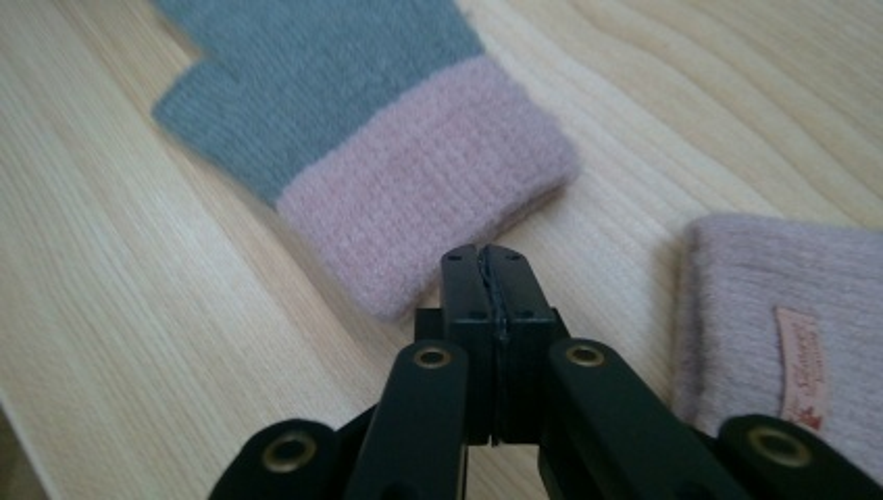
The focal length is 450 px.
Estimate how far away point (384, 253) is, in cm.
12.3
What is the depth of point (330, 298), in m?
0.137
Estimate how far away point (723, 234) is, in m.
0.122
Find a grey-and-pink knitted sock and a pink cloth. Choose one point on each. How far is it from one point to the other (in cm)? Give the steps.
Grey-and-pink knitted sock: at (779, 309), depth ≈ 11.9 cm
Pink cloth: at (455, 159), depth ≈ 12.9 cm
Gap in the image plane ≈ 9.5 cm
Depth gap = 12.9 − 11.9 = 1.0 cm
Total distance = √(gap in the image plane² + depth gap²) = √(9.5² + 1.0²) = 9.6 cm
